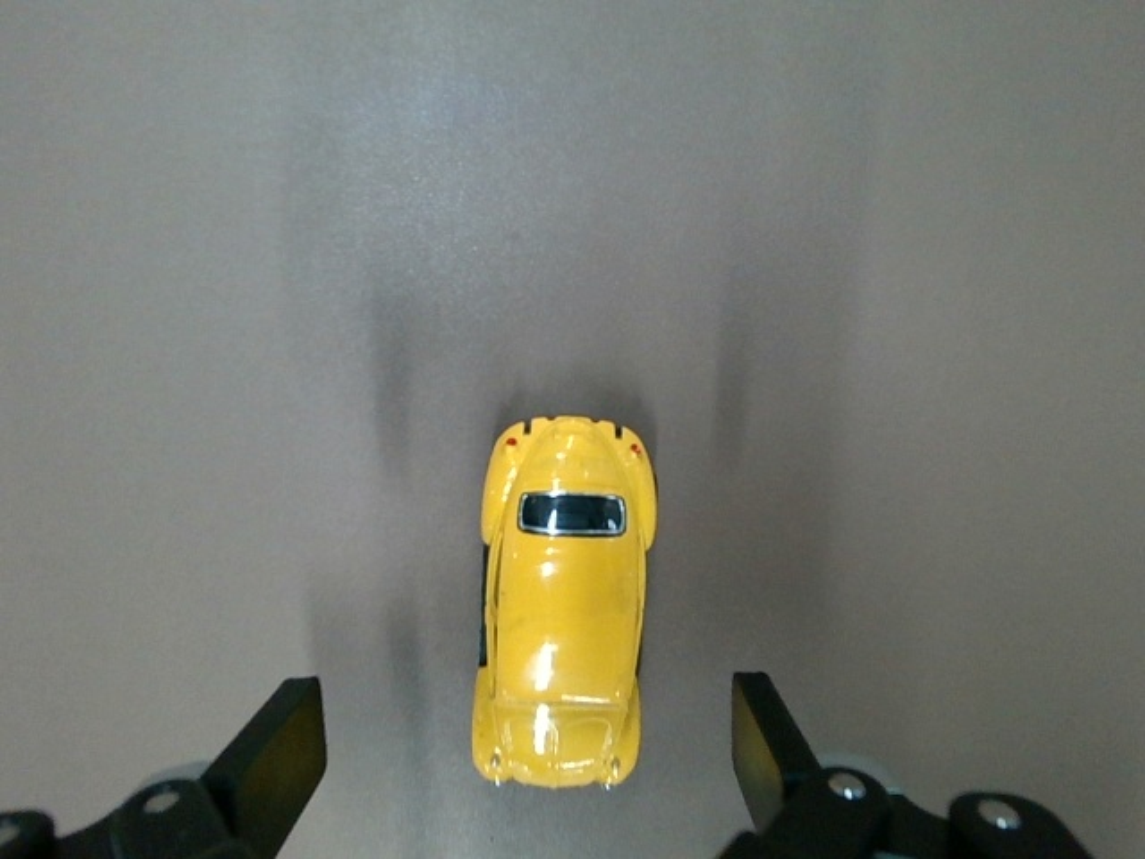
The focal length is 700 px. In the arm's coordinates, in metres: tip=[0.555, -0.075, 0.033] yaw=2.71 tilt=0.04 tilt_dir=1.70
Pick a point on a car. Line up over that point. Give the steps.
Car: at (559, 600)
Spot straight below the gripper: (533, 650)
Gap right in the image ≈ 0.007 m
Gap up in the image ≈ 0.013 m
Image right, in the arm's axes = (cos(yaw), sin(yaw)) = (cos(2.71), sin(2.71)) = (-0.908, 0.418)
Image up, in the arm's axes = (-sin(yaw), cos(yaw)) = (-0.418, -0.908)
Move = gap right × image right + gap up × image up = 0.007 × (-0.908, 0.418) + 0.013 × (-0.418, -0.908) = (-0.012, -0.009) m
Target = tip + move = (0.555, -0.075) + (-0.012, -0.009) = (0.543, -0.084) m
Distance to move = √((-0.012)² + (-0.009)²) = 0.015 m
Lined up before moving (within 0.02 m)? 0.015 < 0.02, so yes
